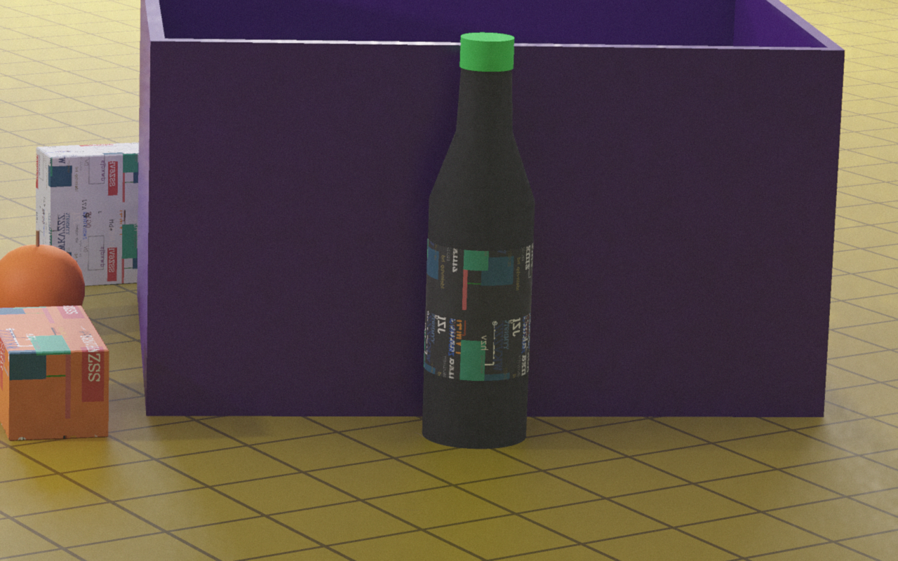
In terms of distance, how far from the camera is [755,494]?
1.865 metres

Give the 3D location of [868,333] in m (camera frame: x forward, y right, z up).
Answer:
(2.230, 0.273, -0.035)

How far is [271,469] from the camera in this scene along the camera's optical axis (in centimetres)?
188.3

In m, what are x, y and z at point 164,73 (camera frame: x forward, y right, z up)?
(1.936, -0.161, 0.117)

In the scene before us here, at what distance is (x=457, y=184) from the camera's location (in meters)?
1.909

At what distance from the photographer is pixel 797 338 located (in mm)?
2012

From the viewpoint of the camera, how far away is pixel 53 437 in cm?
192.6

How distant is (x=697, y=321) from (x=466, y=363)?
0.158 m

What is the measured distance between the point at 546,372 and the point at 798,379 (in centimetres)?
15.0

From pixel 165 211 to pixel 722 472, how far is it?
350 millimetres

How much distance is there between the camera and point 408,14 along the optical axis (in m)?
2.238

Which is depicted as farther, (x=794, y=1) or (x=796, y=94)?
(x=794, y=1)

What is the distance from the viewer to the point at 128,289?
2.285 metres

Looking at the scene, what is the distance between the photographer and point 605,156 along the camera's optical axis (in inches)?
77.71

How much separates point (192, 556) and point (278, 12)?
592mm

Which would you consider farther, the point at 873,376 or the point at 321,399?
the point at 873,376

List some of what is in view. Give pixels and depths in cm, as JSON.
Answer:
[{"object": "bottle", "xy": [479, 264], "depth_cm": 191.0}]

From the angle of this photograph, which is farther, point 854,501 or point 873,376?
point 873,376
